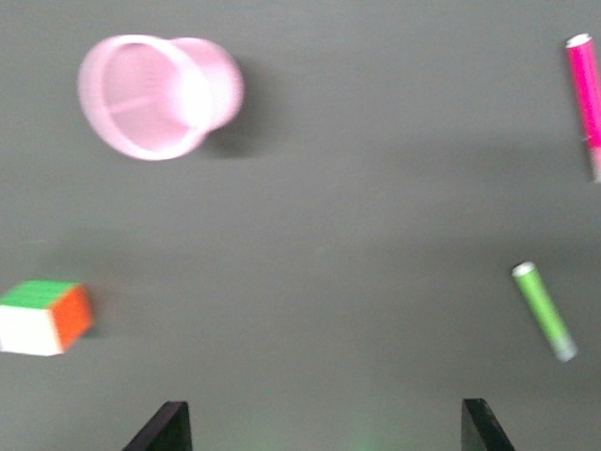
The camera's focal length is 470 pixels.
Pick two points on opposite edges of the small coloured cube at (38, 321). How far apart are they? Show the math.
Physical size: about 8.8 cm
Endpoints: (38, 280), (38, 355)
Size in pixels = 355 - 280 = 75 px
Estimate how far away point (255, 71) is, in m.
0.42
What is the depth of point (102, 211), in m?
0.50
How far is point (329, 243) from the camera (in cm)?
49.4
